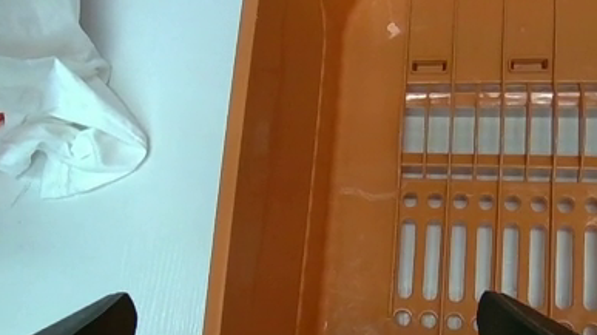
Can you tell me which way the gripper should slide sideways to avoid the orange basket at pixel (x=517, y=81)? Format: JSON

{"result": "left"}

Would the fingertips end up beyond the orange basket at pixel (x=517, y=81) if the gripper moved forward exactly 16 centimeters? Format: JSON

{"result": false}

